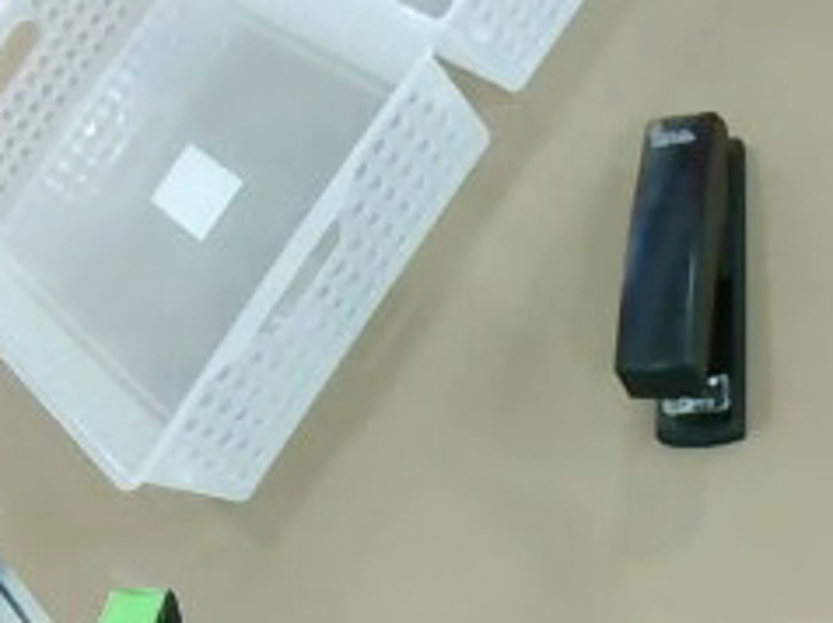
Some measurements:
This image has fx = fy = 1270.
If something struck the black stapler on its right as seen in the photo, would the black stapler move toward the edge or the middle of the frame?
the middle
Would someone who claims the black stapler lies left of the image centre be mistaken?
yes
